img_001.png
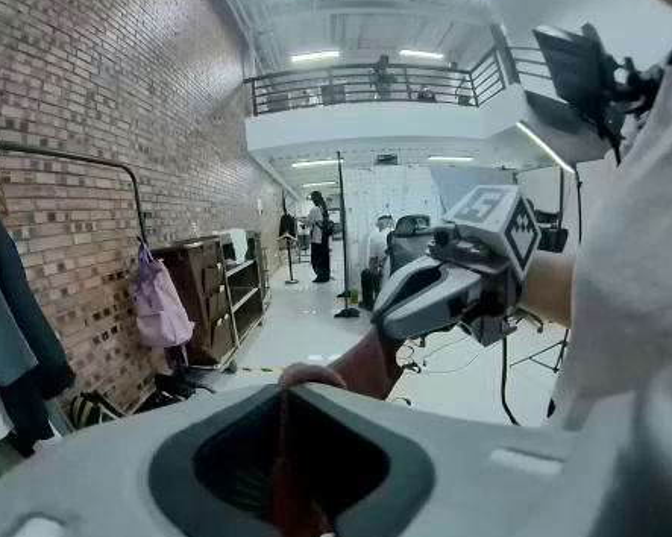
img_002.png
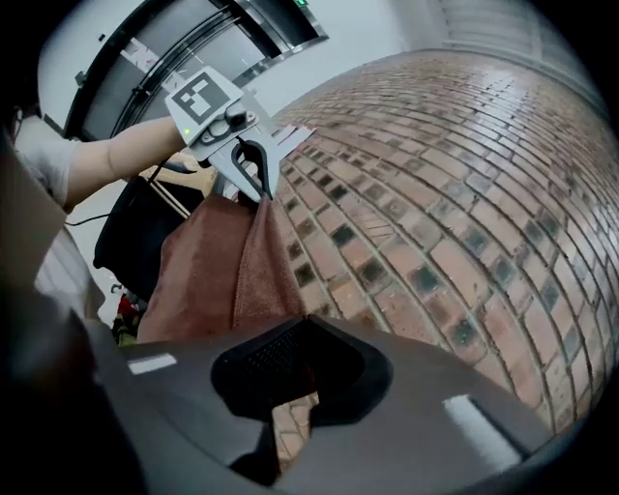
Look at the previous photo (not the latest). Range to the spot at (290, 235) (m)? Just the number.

4.18

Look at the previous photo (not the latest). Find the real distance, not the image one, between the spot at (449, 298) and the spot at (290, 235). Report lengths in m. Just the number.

4.13

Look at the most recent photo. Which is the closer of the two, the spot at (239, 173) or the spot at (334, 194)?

spot at (239, 173)

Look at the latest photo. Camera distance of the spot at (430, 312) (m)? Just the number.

0.17

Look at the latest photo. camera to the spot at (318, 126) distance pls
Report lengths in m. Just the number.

0.63

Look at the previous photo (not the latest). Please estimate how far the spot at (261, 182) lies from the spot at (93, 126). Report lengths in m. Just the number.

3.83

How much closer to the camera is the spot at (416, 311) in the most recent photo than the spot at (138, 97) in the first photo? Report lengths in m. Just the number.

0.84

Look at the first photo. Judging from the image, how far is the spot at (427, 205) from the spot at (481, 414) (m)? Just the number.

2.68

